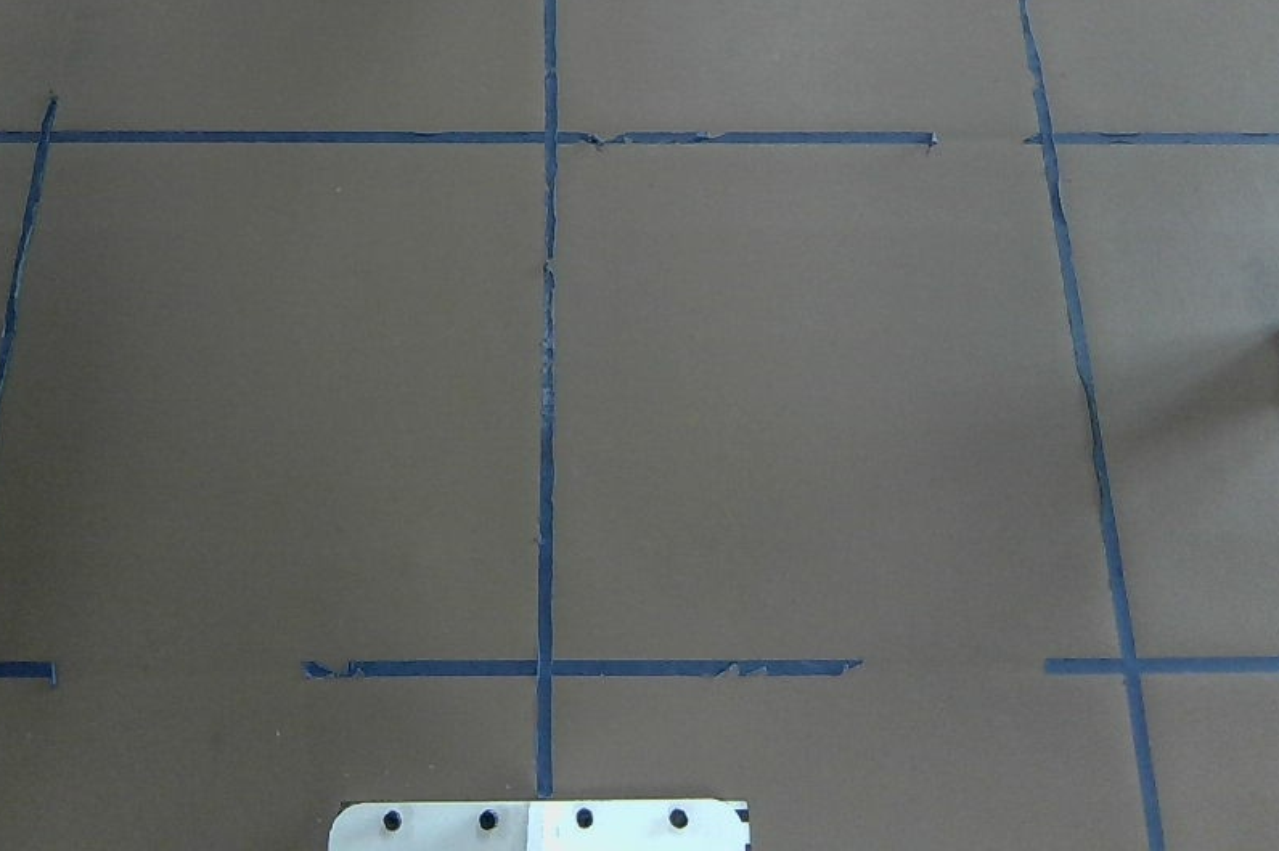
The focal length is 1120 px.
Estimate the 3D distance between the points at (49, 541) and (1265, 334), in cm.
89.8
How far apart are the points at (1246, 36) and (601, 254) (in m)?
0.57
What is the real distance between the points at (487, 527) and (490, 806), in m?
0.18
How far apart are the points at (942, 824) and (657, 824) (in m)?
0.19
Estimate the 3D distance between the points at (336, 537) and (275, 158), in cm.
30.3
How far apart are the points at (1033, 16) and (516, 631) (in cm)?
64.7
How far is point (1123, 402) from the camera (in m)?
0.82
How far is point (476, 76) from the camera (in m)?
0.92
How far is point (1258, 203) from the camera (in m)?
0.89
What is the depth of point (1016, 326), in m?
0.85
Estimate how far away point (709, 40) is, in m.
0.93
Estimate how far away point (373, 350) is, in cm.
83.1
